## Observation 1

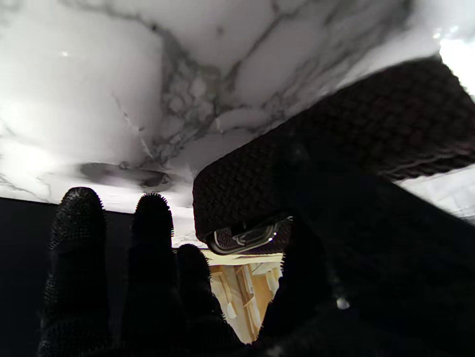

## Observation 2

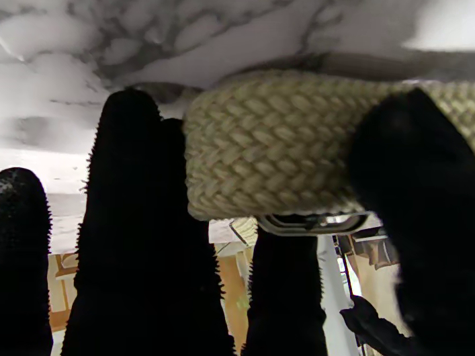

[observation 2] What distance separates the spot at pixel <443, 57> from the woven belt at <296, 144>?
67 millimetres
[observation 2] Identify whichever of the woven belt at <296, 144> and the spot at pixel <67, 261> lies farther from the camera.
the spot at pixel <67, 261>
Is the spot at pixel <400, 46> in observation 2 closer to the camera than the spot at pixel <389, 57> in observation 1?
nope
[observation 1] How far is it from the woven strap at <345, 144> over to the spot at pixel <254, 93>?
33 millimetres
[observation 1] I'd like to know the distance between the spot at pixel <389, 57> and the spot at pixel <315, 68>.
21 millimetres
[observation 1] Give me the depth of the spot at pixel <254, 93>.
91 millimetres
